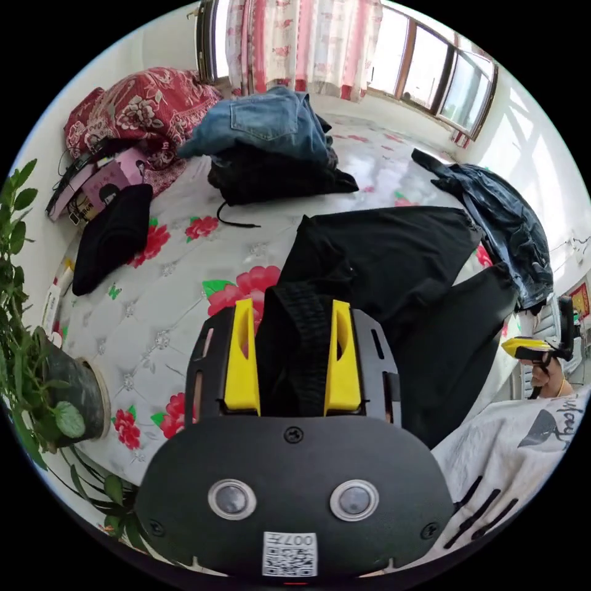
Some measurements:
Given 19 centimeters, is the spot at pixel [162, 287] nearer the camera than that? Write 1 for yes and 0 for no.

0

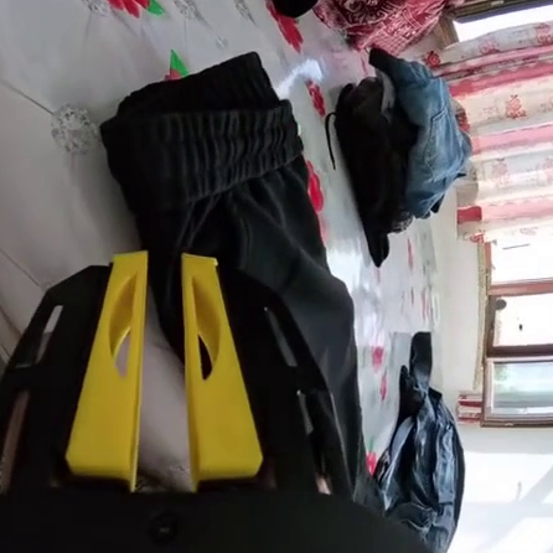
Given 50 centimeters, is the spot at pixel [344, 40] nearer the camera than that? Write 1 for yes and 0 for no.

0

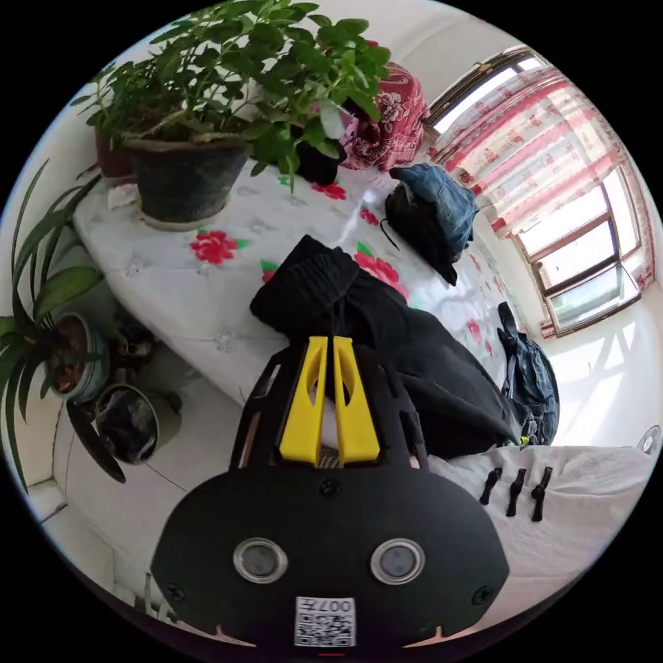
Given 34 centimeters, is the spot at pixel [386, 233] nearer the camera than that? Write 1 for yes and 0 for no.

0

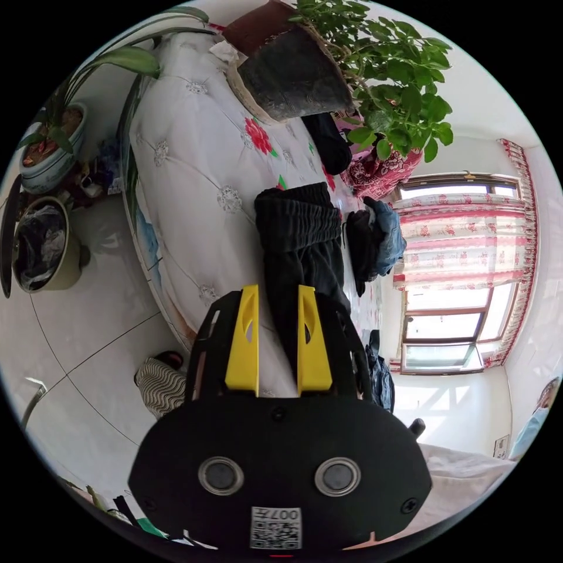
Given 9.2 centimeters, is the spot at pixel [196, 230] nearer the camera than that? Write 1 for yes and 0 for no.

0

